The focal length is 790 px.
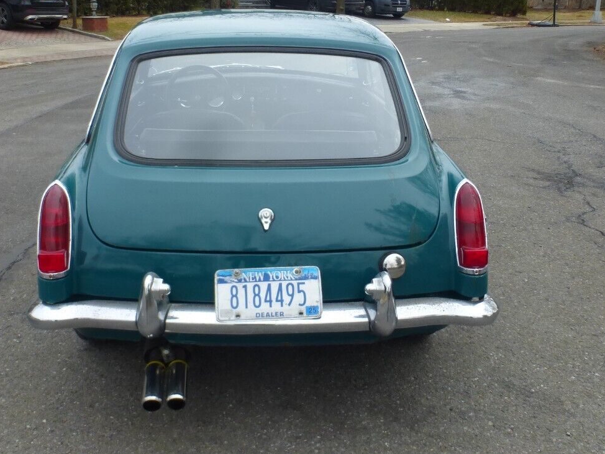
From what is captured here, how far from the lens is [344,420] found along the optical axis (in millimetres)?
3295

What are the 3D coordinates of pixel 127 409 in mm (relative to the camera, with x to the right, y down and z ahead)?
(-733, 763, 3351)

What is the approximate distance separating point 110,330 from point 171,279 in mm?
316

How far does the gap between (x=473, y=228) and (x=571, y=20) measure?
1512 inches

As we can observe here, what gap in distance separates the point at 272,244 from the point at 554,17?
33.7 metres

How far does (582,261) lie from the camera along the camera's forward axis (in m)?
5.14

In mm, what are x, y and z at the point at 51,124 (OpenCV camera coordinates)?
(-3104, -1266, 9694)

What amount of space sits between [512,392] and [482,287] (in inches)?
21.8

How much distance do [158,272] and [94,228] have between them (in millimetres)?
309

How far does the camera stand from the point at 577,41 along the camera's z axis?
2392cm

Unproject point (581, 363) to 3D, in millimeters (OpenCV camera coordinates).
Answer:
(1310, 636, 3797)

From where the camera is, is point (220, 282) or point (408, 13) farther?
point (408, 13)

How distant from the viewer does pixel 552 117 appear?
10.4 metres

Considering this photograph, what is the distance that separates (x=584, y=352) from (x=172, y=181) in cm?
217

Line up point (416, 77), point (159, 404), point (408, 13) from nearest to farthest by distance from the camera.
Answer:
point (159, 404) → point (416, 77) → point (408, 13)

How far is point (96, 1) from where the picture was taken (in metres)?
29.6

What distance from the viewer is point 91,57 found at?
63.7 ft

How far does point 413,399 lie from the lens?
3.46 m

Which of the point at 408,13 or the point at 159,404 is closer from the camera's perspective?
the point at 159,404

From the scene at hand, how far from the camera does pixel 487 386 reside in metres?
3.57

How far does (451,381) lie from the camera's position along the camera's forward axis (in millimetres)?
3620

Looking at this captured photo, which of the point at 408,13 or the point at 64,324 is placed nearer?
the point at 64,324

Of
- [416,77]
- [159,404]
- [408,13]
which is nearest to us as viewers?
[159,404]
